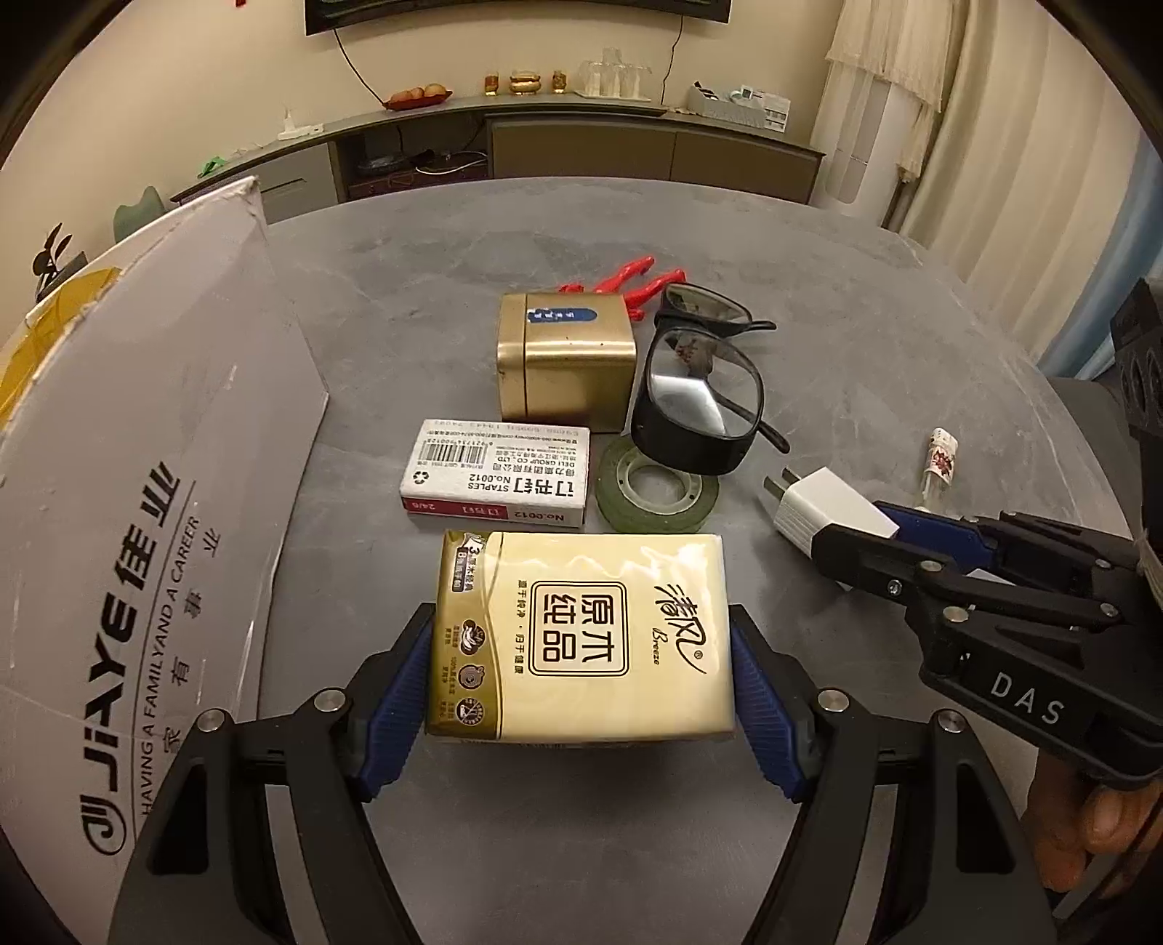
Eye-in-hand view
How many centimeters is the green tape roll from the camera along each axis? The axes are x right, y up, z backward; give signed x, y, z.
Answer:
(2.9, 0.0, -16.7)
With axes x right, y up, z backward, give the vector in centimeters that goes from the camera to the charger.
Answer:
(8.9, -0.7, -14.4)
